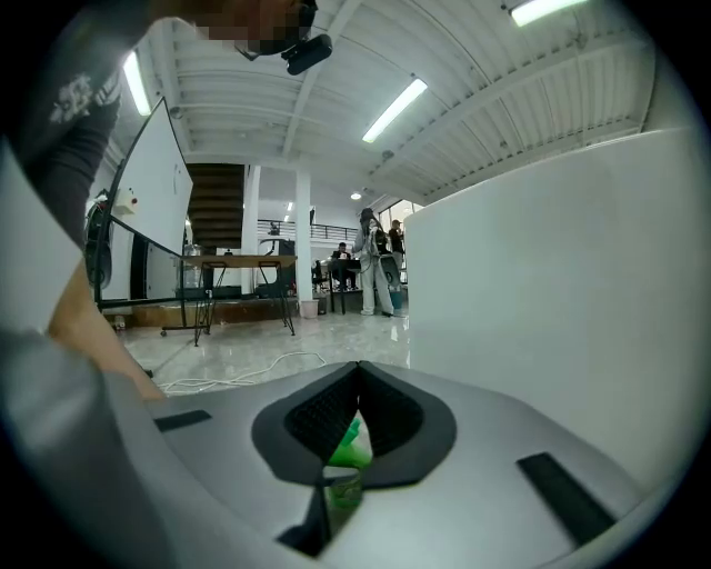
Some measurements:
I want to know how far pixel (x=374, y=283) is from the camera. (in feet) Number only.
=> 8.1
I want to know how far pixel (x=229, y=196) is from the camera. (in feet) Number only.
=> 9.3
I want to know how far pixel (x=396, y=310) is from the camera. (in feet) Number only.
=> 8.7
I want to know how far pixel (x=357, y=146) is from the camera. (in feet) Number only.
=> 8.5
I want to know how far pixel (x=458, y=165) is from the camera. (in feet) Number only.
=> 9.6
I want to know how far pixel (x=340, y=300) is from the camera. (in feet) Number only.
=> 9.9
Range to pixel (x=270, y=149)? (in feet) Number only.
=> 7.6
How far apart, point to point, are pixel (x=340, y=300) and pixel (x=229, y=196)? (in feet) Number only.
=> 10.5
